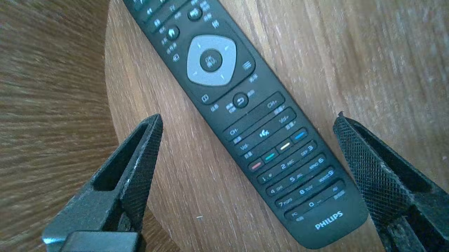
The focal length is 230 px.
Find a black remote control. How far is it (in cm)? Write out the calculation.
Pixel: (264, 130)
Edges: (214, 132), (281, 84)
Size in the image = √((281 - 214)² + (132 - 84)²) = 82 px
Actual size ≈ 5.0 cm
Depth = focal length × actual size / size in the image = 230 × 5.0 / 82 = 14.0 cm
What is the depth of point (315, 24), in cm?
14.2
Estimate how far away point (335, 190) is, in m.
0.132
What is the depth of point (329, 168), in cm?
13.2
